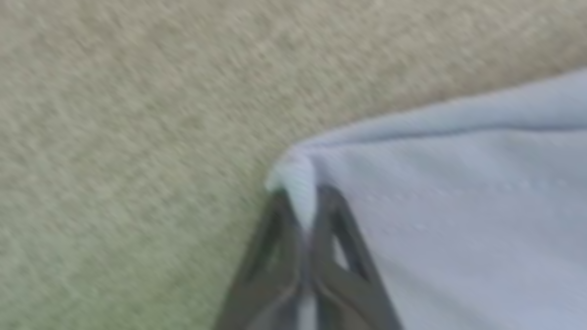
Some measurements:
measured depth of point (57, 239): 88 mm
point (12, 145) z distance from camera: 90 mm
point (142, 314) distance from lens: 89 mm
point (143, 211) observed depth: 92 mm
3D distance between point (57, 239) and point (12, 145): 19 mm
